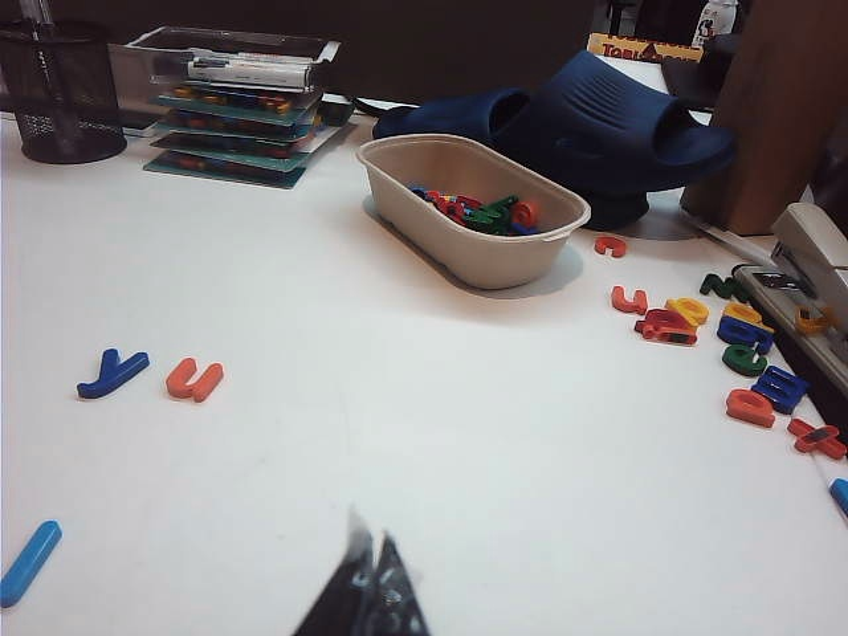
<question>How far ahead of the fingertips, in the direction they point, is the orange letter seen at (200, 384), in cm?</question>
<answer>About 17.3cm along the axis.</answer>
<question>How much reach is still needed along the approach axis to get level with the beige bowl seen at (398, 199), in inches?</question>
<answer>Looks like 13.6in.</answer>
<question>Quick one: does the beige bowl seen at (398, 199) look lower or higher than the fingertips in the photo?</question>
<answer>In the photo, the beige bowl seen at (398, 199) appears higher than the fingertips.</answer>
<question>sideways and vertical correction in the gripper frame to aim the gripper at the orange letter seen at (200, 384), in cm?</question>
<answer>Move the gripper 10.9cm left and 10.4cm down.</answer>
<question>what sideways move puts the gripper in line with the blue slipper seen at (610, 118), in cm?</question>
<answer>Looks like 13.7cm right.</answer>
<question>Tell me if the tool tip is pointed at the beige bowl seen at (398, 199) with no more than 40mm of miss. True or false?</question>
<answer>false</answer>
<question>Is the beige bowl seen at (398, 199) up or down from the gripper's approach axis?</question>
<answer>Go down.</answer>
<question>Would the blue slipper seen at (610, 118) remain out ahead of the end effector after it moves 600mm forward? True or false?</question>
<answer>false</answer>
